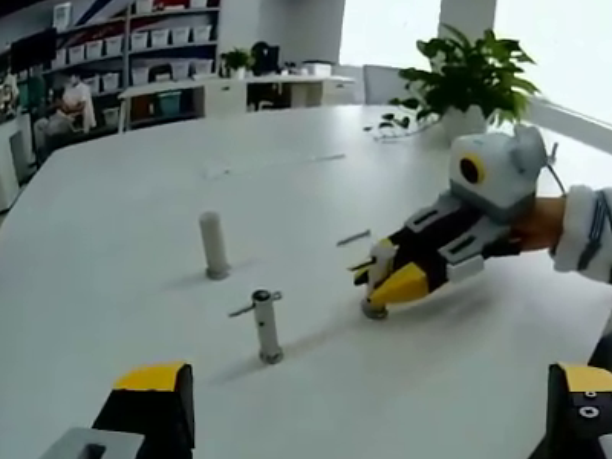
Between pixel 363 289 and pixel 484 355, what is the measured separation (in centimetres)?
13.1

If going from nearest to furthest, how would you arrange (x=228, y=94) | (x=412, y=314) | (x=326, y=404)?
(x=326, y=404), (x=412, y=314), (x=228, y=94)

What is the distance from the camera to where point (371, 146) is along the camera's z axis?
2.502 ft

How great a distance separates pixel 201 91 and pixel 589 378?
10.829ft

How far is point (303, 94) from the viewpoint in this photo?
3453 millimetres

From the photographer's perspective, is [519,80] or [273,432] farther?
[519,80]

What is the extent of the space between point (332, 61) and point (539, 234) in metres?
4.48

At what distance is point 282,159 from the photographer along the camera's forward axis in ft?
2.11

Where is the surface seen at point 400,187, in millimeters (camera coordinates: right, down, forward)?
(160, -73, 536)

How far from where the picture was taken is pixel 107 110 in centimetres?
392.9

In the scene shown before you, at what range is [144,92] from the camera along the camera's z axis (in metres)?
2.55

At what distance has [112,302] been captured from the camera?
28.2cm

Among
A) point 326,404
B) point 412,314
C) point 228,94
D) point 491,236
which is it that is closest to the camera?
point 326,404

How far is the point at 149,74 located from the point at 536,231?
17.193 ft

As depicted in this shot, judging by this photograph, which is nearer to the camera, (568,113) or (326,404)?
(326,404)

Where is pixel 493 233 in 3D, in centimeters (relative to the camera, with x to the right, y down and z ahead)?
(15.6, 0.3, 23.9)

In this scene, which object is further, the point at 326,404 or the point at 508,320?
the point at 508,320

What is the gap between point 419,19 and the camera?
8.783 ft

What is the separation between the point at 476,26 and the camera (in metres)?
2.08

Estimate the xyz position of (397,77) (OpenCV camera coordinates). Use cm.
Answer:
(47.6, -84.6, 160.2)

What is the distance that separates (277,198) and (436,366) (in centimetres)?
33.7

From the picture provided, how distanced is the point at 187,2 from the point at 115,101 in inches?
73.31

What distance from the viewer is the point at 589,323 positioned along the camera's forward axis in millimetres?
235
